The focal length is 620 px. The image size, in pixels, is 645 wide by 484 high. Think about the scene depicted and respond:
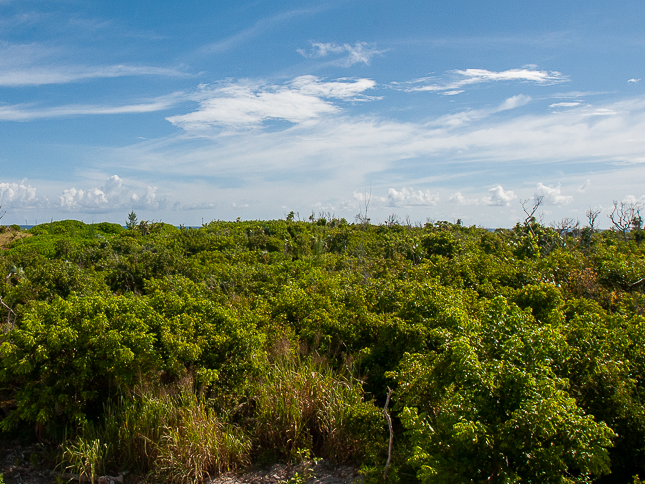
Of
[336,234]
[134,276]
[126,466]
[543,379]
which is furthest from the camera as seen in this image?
[336,234]

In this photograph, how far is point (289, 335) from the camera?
10054 millimetres

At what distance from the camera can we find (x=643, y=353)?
7818mm

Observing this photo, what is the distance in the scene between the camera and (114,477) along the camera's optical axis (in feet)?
25.6

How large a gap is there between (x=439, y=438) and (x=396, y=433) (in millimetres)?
1927

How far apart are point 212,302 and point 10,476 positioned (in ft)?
12.3

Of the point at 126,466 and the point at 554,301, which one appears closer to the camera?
the point at 126,466

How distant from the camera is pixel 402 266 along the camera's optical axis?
14131 mm

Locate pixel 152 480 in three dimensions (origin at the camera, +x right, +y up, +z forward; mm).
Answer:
(-2179, -3052, 7713)

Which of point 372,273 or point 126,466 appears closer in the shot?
point 126,466

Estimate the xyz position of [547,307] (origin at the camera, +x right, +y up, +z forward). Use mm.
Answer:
(3163, -949, 9782)

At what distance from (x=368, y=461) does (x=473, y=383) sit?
225cm

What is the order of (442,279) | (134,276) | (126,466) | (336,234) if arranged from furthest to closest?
1. (336,234)
2. (134,276)
3. (442,279)
4. (126,466)

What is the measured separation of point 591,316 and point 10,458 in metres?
7.69

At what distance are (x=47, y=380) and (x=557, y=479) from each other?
6.24 meters

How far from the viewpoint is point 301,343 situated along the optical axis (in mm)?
10347

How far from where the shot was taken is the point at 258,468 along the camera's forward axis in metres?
8.13

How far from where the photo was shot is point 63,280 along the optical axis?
1190 centimetres

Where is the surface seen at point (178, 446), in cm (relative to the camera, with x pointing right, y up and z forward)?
(-184, -260, 771)

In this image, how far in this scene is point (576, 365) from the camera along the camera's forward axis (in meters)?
6.97

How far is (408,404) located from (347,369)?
2311mm

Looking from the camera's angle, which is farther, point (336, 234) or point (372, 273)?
point (336, 234)

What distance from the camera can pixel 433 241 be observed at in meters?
17.5
